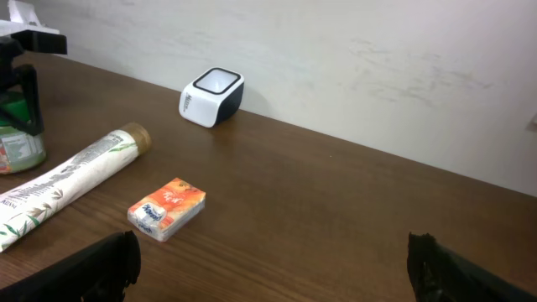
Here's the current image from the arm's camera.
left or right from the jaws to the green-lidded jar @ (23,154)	left
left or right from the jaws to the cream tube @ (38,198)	left
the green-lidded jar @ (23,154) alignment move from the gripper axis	29.6 cm left and 7.0 cm down
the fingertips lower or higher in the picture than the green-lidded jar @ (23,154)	lower
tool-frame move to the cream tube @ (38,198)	23.2 cm left, 8.7 cm down and 15.4 cm forward
